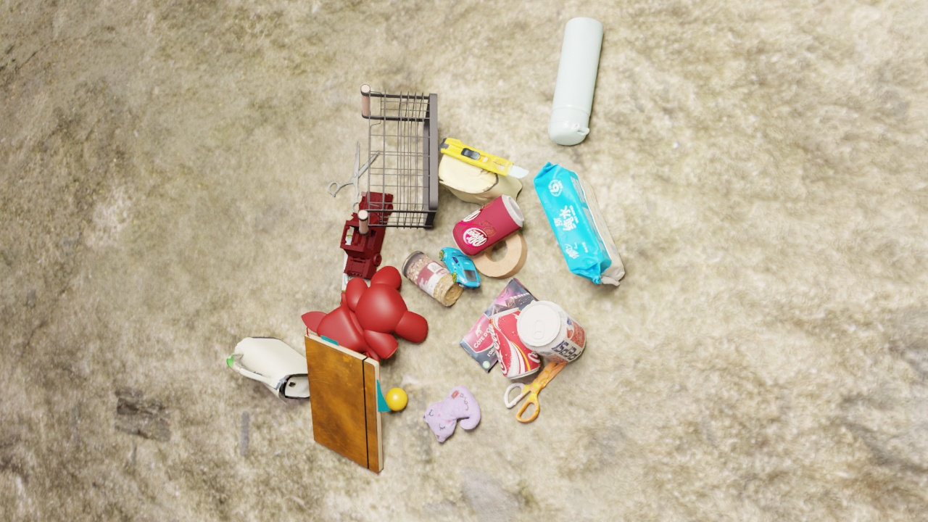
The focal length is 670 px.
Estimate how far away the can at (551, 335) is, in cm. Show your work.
Edge pixels: (517, 331), (584, 331)
Physical span across the view ~ 10.3 cm
Span in the image = 584 - 517 = 67 px
Distance = focal length * physical span / span in the image = 670 * 10.3 / 67 = 103.0 cm
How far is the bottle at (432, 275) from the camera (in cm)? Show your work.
Edge pixels: (406, 258), (458, 298)
Physical span across the view ~ 11.7 cm
Span in the image = sqrt((458 - 406)**2 + (298 - 258)**2) = 66 px
Distance = focal length * physical span / span in the image = 670 * 11.7 / 66 = 118.8 cm
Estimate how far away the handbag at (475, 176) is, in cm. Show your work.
Edge pixels: (439, 160), (519, 192)
Physical span across the view ~ 14.8 cm
Span in the image = sqrt((519 - 439)**2 + (192 - 160)**2) = 86 px
Distance = focal length * physical span / span in the image = 670 * 14.8 / 86 = 115.3 cm
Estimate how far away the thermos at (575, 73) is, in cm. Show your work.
Edge pixels: (585, 17), (566, 145)
Physical span across the view ~ 21.9 cm
Span in the image = sqrt((585 - 566)**2 + (145 - 17)**2) = 129 px
Distance = focal length * physical span / span in the image = 670 * 21.9 / 129 = 113.7 cm
